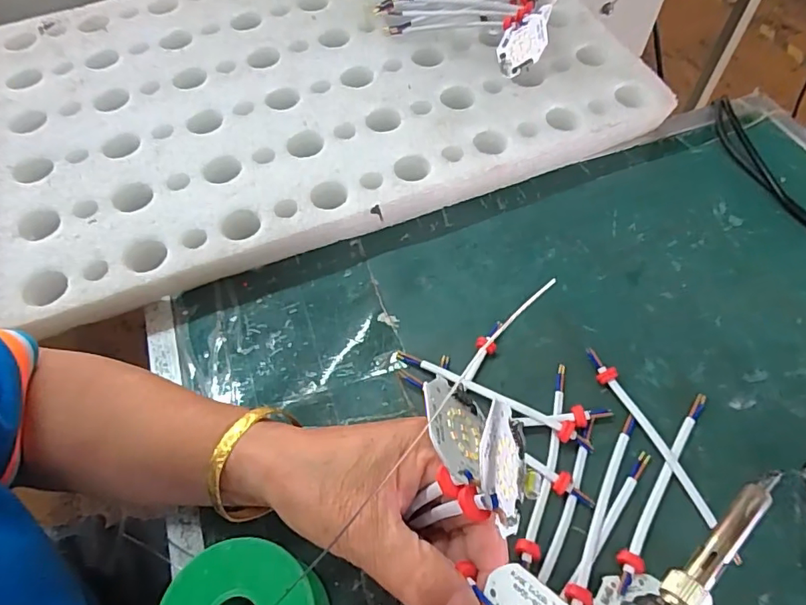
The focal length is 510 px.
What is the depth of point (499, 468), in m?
0.201
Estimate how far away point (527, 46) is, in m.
0.441
